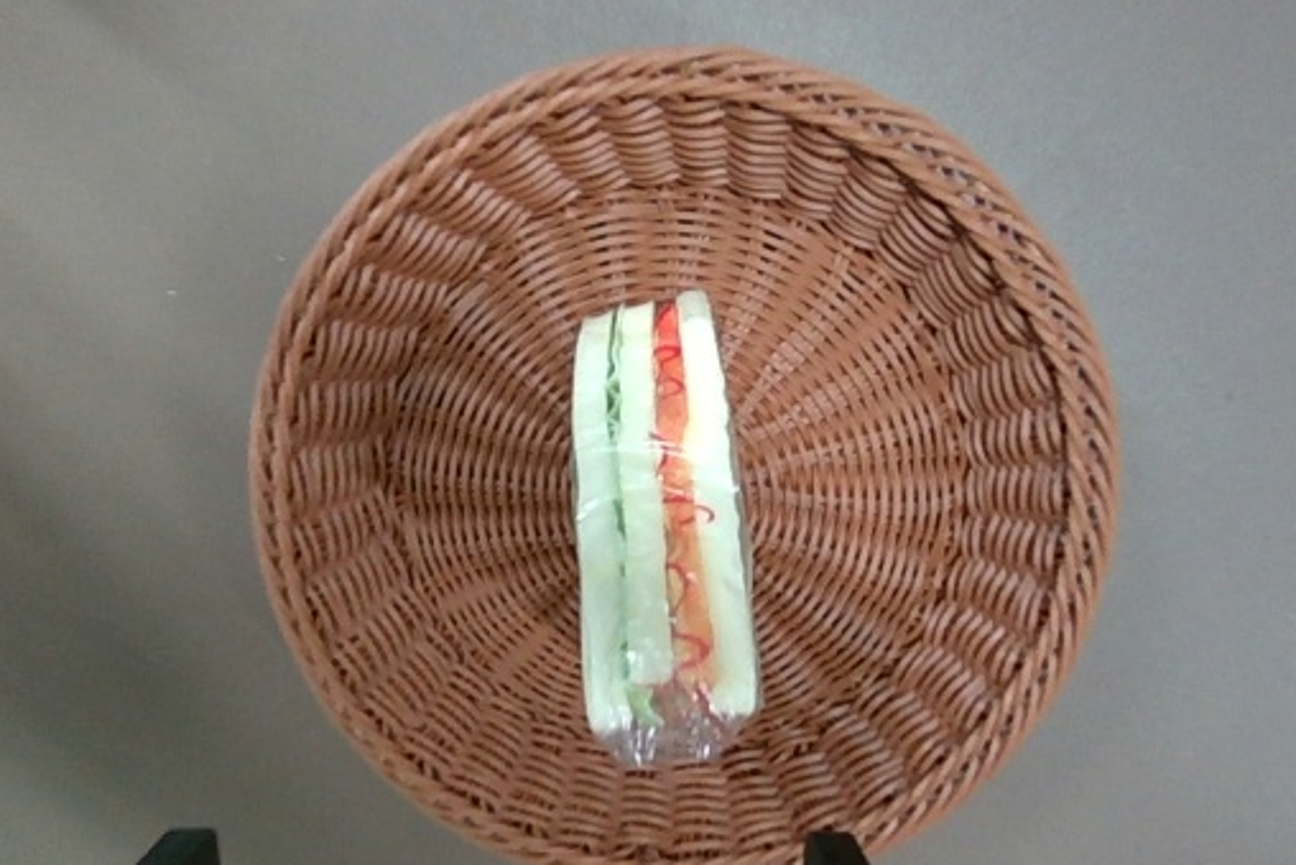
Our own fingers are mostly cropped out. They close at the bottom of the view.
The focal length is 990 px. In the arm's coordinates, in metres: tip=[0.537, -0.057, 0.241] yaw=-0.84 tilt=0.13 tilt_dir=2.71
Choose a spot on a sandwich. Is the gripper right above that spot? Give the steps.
Sandwich: pixel (662, 524)
Going straight down, the gripper lands at: (600, 614)
Offset right in the picture: about 0.017 m
Offset up in the picture: about 0.024 m
Picture right, in the arm's axes = (cos(yaw), sin(yaw)) = (cos(-0.84), sin(-0.84)) = (0.667, -0.745)
Picture up, in the arm's axes = (-sin(yaw), cos(yaw)) = (0.745, 0.667)
Move = offset right * picture right + offset up * picture up = 0.017 * (0.667, -0.745) + 0.024 * (0.745, 0.667) = (0.029, 0.003) m
New position = tip + move = (0.537, -0.057) + (0.029, 0.003) = (0.566, -0.054) m
Distance to move = sqrt(0.029^2 + 0.003^2) = 0.029 m
Lined up (within 0.02 m)? 0.029 >= 0.02, so no
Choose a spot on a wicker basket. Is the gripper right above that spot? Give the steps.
Wicker basket: pixel (894, 465)
Going straight down, the gripper lands at: (600, 614)
Offset right in the picture: about 0.099 m
Offset up in the picture: about 0.029 m
Picture right, in the arm's axes = (cos(yaw), sin(yaw)) = (cos(-0.84), sin(-0.84)) = (0.667, -0.745)
Picture up, in the arm's axes = (-sin(yaw), cos(yaw)) = (0.745, 0.667)
Move = offset right * picture right + offset up * picture up = 0.099 * (0.667, -0.745) + 0.029 * (0.745, 0.667) = (0.088, -0.054) m
New position = tip + move = (0.537, -0.057) + (0.088, -0.054) = (0.625, -0.111) m
Distance to move = sqrt(0.088^2 + (-0.054)^2) = 0.103 m
Lined up (within 0.02 m)? 0.103 >= 0.02, so no
